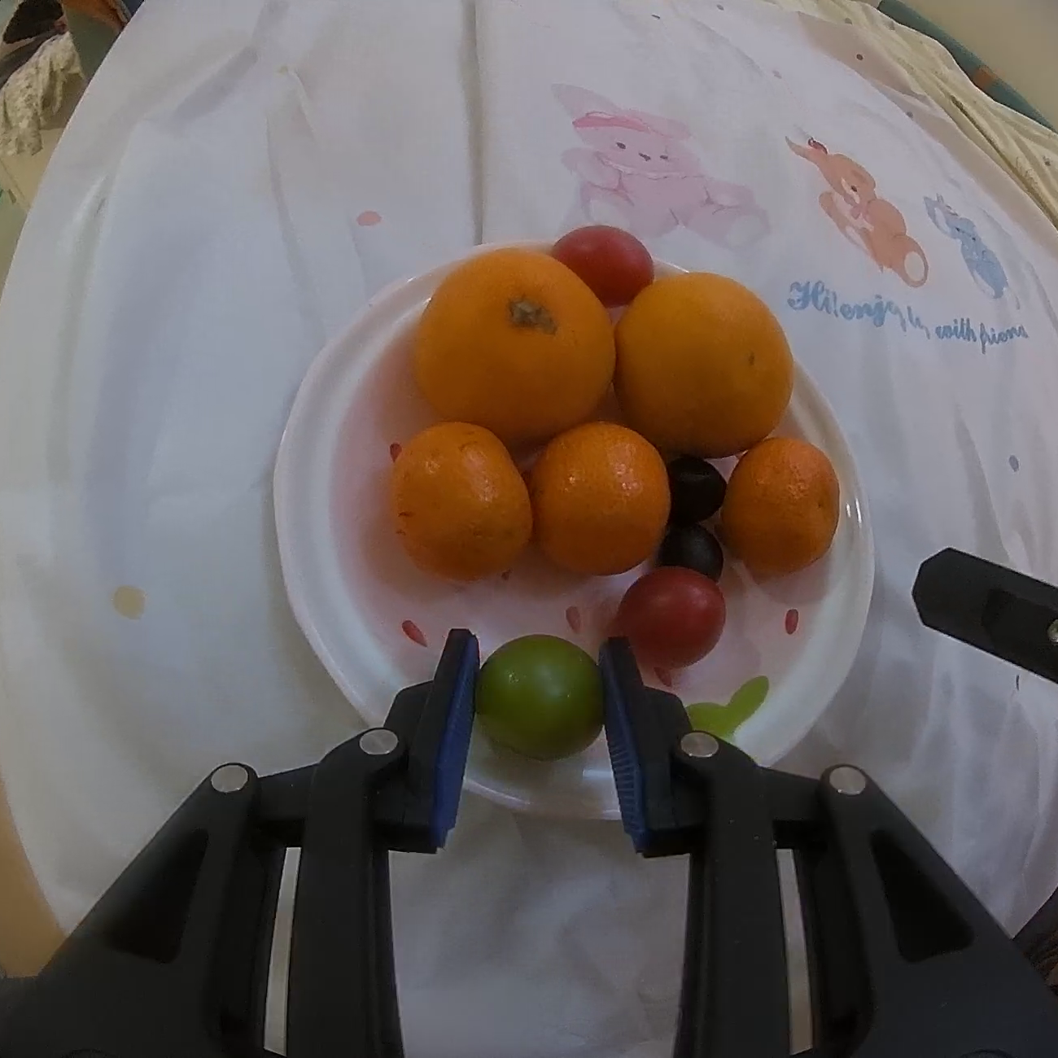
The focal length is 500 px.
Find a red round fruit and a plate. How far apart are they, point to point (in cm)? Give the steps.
Red round fruit: pixel (671, 615), depth ≈ 13.4 cm
Plate: pixel (377, 618), depth ≈ 13.0 cm
Offset across the image ≈ 8.1 cm
Depth offset = 13.4 - 13.0 = 0.4 cm
Straight-line distance = √(offset across the image² + depth offset²) = √(8.1² + 0.4²) = 8.1 cm
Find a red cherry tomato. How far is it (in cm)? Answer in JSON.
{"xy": [603, 255], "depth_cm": 15.1}
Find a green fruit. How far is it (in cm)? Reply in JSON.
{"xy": [539, 706], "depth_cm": 10.3}
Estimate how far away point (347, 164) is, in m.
0.181
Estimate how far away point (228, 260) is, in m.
0.156
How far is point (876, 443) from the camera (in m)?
0.185
